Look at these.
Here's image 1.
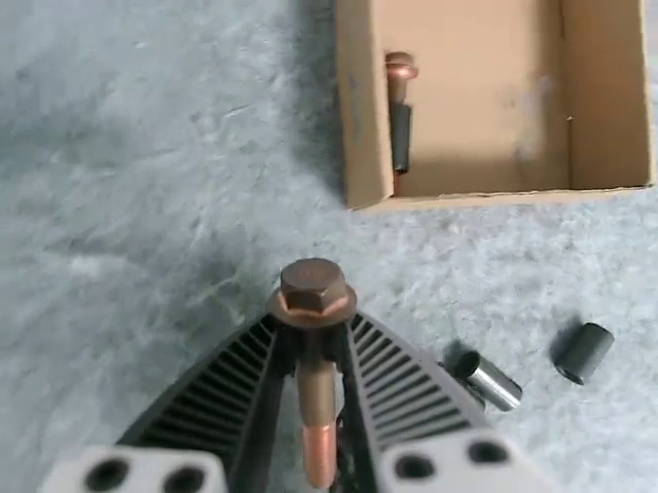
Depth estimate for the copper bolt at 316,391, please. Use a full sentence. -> From where the picture was taken, the copper bolt at 316,391 is about 12.3 centimetres away.
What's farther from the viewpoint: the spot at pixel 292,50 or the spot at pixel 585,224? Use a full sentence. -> Measured from the camera, the farther of the spot at pixel 292,50 and the spot at pixel 585,224 is the spot at pixel 585,224.
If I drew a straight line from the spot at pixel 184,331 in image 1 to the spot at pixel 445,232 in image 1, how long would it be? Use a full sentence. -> Between the spot at pixel 184,331 in image 1 and the spot at pixel 445,232 in image 1, the distance is 14.9 centimetres.
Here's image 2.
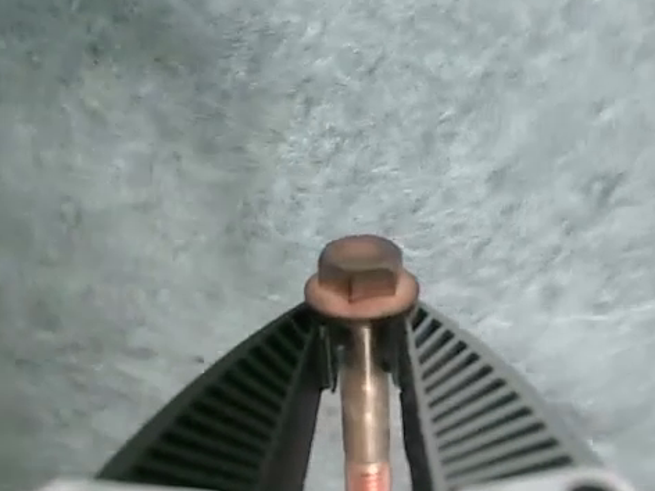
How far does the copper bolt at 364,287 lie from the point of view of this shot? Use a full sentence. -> The distance between the camera and the copper bolt at 364,287 comes out to 11.4 centimetres.
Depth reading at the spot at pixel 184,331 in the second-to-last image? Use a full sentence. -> The camera sees the spot at pixel 184,331 in the second-to-last image at a depth of 22.0 centimetres.
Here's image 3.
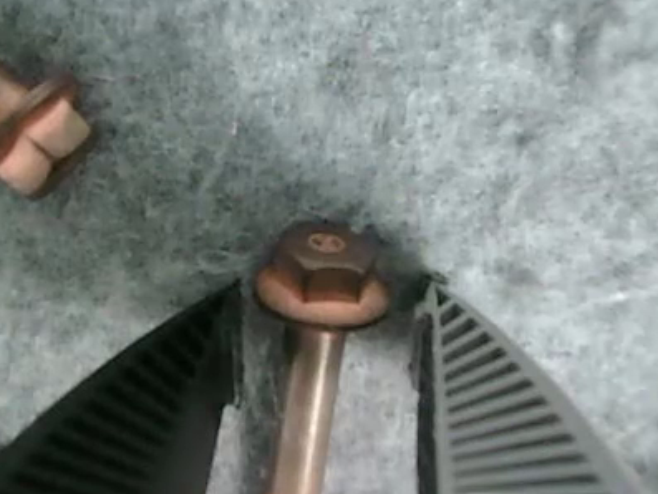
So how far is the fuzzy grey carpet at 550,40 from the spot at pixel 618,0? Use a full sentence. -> The distance separating the fuzzy grey carpet at 550,40 and the spot at pixel 618,0 is roughly 0.9 centimetres.
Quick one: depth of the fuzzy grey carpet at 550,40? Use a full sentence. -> The range from the camera to the fuzzy grey carpet at 550,40 is 9.5 centimetres.
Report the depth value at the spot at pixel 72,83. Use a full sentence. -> In this image, the depth of the spot at pixel 72,83 is roughly 9.5 centimetres.
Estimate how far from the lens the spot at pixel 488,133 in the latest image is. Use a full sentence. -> Along the camera's viewing axis, the spot at pixel 488,133 in the latest image is 9.9 centimetres out.
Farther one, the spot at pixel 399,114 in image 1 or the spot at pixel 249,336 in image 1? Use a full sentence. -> Checking the spot at pixel 399,114 in image 1 against the spot at pixel 249,336 in image 1, the farther from the camera turns out to be the spot at pixel 399,114 in image 1.
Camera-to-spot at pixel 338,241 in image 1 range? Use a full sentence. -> Relative to the camera, the spot at pixel 338,241 in image 1 sits at a depth of 24.4 centimetres.
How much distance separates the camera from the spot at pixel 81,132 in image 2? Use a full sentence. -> The distance between the lens and the spot at pixel 81,132 in image 2 is 20.7 centimetres.
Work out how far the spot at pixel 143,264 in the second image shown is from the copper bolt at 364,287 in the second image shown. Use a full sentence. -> The spot at pixel 143,264 in the second image shown and the copper bolt at 364,287 in the second image shown sit about 11.8 centimetres from each other.
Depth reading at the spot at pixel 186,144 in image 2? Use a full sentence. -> The spot at pixel 186,144 in image 2 is at a depth of 20.5 centimetres.
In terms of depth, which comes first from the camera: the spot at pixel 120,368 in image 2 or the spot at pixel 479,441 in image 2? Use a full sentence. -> The nearer to the camera, of the spot at pixel 120,368 in image 2 and the spot at pixel 479,441 in image 2, is the spot at pixel 479,441 in image 2.
